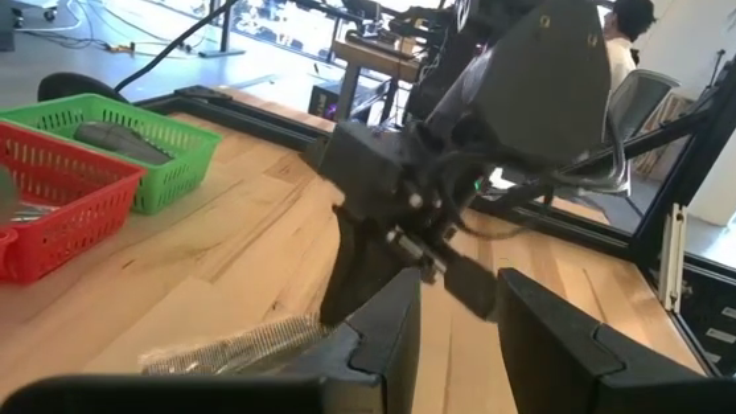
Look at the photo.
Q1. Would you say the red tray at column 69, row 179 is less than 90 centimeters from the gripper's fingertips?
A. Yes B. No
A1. A.

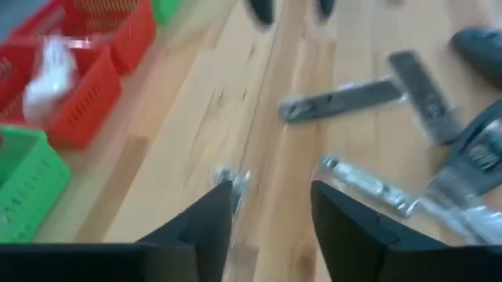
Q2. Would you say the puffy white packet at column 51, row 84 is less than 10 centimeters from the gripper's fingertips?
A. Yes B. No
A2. B.

